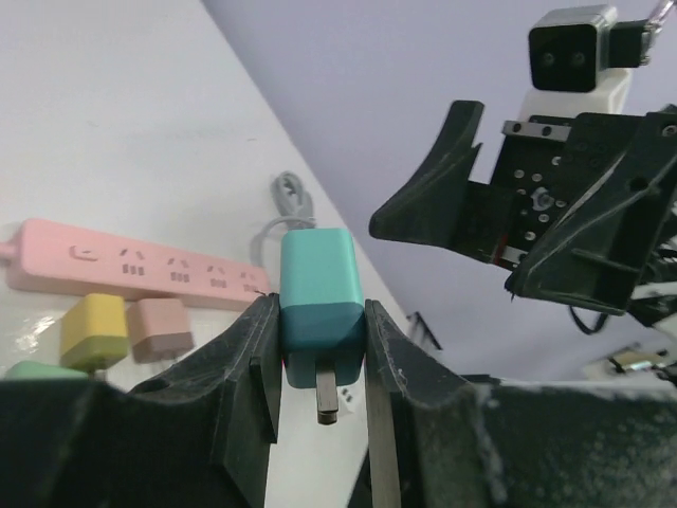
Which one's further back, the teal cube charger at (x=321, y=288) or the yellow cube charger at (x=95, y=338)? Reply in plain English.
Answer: The yellow cube charger, by depth.
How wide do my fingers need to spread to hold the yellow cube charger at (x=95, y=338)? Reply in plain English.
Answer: Probably around 4.6 centimetres.
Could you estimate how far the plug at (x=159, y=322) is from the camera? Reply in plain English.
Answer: Roughly 32.0 centimetres from the viewpoint.
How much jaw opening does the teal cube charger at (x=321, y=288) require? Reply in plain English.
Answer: Probably around 2.5 centimetres.
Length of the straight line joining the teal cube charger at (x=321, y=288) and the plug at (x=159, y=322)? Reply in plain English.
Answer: Roughly 23.7 centimetres.
